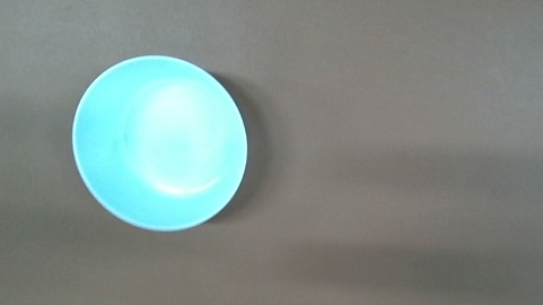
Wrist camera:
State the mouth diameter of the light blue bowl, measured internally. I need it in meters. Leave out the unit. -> 0.108
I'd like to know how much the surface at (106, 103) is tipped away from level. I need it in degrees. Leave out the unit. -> 58
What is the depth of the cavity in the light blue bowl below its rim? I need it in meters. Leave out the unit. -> 0.039
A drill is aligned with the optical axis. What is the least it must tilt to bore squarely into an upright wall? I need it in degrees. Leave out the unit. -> 81
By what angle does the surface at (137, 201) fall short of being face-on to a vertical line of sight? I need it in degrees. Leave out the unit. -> 66
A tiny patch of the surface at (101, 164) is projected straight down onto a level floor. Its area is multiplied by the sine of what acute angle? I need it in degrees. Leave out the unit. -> 26
